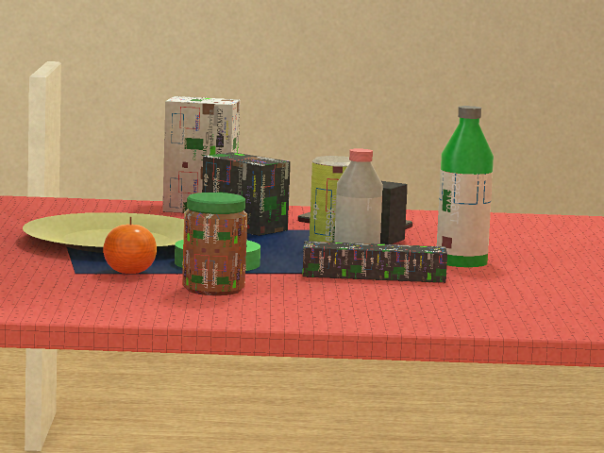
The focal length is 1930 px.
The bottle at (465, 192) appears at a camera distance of 2.49 m.
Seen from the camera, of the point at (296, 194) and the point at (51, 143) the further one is the point at (296, 194).
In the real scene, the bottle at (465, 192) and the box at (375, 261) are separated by 0.18 m, point to point.
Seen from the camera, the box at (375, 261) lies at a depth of 2.40 m.
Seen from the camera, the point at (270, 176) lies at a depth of 2.66 m.
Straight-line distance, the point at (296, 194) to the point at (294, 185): 0.03 m.
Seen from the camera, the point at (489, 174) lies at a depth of 2.50 m.
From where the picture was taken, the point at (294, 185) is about 5.59 m away.
